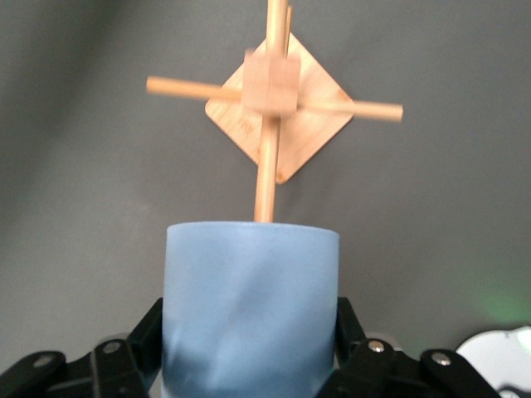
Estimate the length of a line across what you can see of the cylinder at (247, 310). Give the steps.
True span ≈ 6.6 cm
Opposite edges: (163, 308), (335, 313)
Span in pixels = √((335 - 163)² + (313 - 308)²) = 172 px
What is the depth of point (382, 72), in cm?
45.5
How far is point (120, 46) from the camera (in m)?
0.461
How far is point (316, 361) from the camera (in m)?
0.114
